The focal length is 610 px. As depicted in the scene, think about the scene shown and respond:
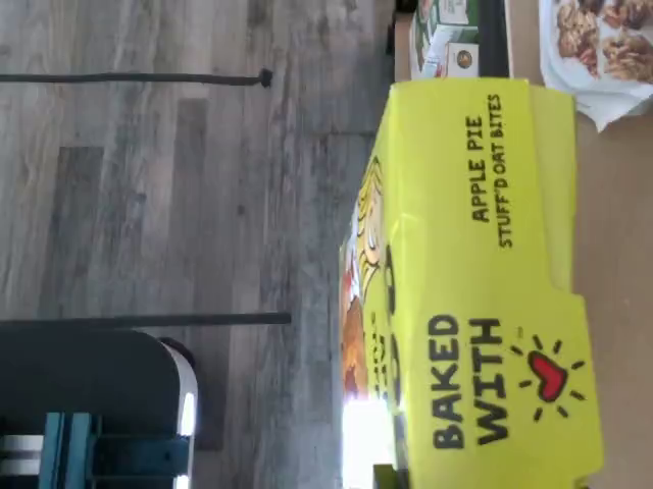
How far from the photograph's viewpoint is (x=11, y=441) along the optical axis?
65.6cm

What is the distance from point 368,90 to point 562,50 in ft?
2.86

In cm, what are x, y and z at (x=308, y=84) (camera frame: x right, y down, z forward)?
(-5.1, -32.7, 117.4)

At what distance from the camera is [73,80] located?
1.18 metres

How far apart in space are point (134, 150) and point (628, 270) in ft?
3.25

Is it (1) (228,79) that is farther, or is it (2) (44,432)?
(1) (228,79)

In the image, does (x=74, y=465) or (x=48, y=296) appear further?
(x=48, y=296)

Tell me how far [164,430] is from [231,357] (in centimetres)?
35.5

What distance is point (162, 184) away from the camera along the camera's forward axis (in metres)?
1.11

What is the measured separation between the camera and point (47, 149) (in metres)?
1.14

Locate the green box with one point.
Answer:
(481,286)

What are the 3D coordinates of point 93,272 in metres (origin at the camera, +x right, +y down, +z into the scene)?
(-0.416, 0.029, 1.063)

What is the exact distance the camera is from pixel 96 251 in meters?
1.07

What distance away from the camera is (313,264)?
106.8 centimetres

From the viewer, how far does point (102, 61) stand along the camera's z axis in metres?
1.19

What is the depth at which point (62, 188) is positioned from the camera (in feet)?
3.65

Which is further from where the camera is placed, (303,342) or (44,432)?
(303,342)

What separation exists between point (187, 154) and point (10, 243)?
34.1 cm
